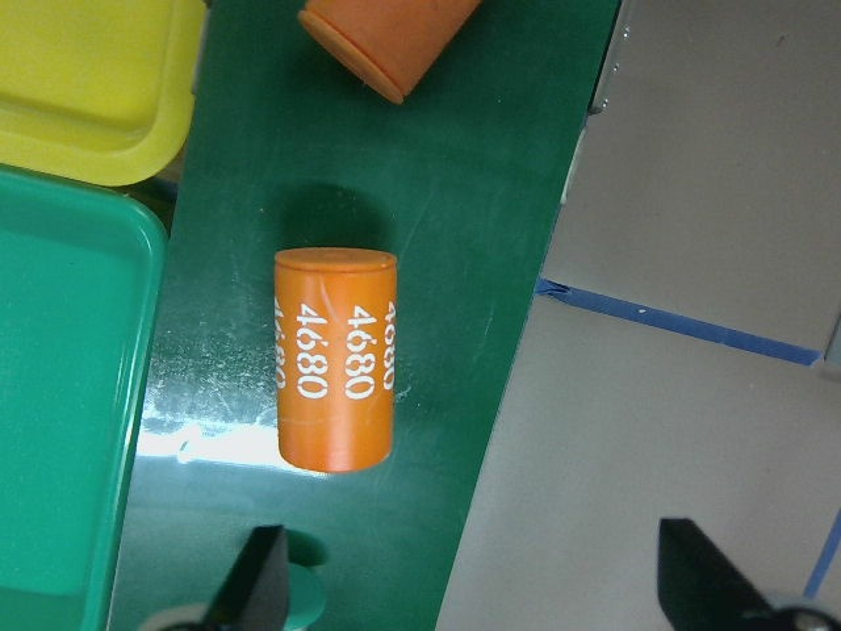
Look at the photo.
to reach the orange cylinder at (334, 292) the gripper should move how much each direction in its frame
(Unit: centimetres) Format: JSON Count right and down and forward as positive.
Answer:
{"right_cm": -4.1, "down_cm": -6.1, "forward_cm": 4.4}
